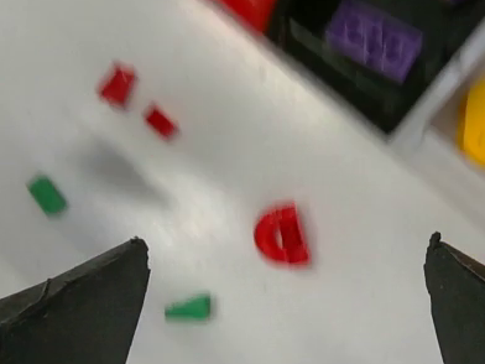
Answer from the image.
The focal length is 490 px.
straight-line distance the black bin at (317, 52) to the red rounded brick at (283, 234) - 0.13 m
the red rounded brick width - 0.04 m
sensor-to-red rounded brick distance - 0.37 m
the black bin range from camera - 0.34 m
